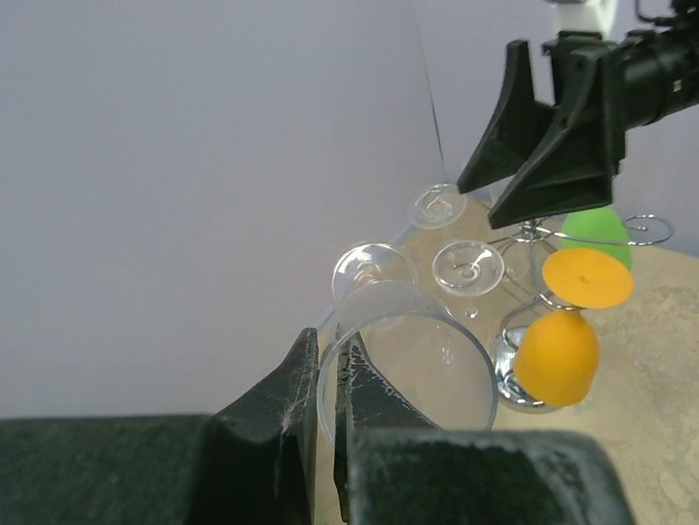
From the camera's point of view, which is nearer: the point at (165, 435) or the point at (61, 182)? The point at (165, 435).
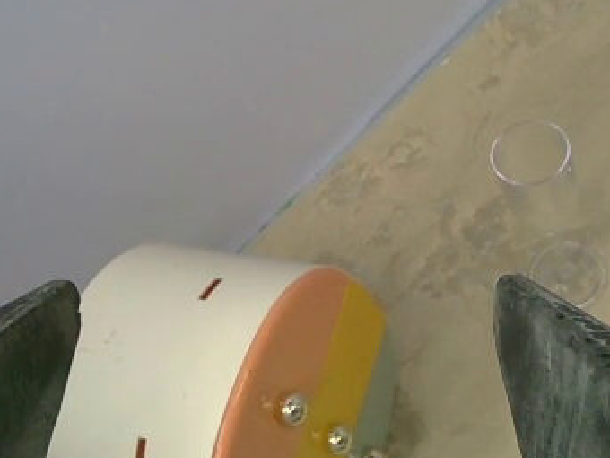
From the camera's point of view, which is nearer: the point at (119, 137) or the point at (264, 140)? The point at (119, 137).
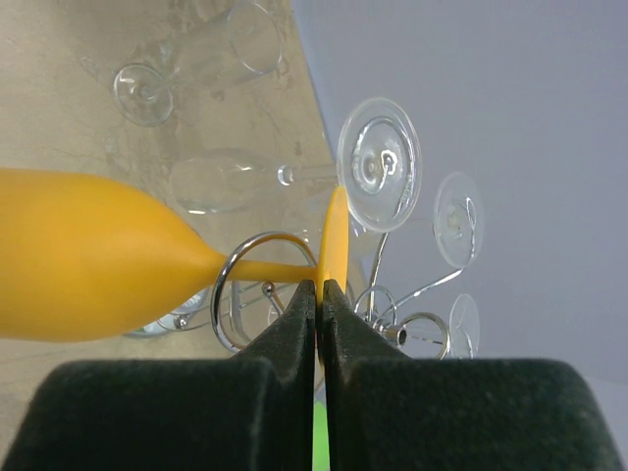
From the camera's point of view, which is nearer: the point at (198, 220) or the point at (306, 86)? The point at (198, 220).
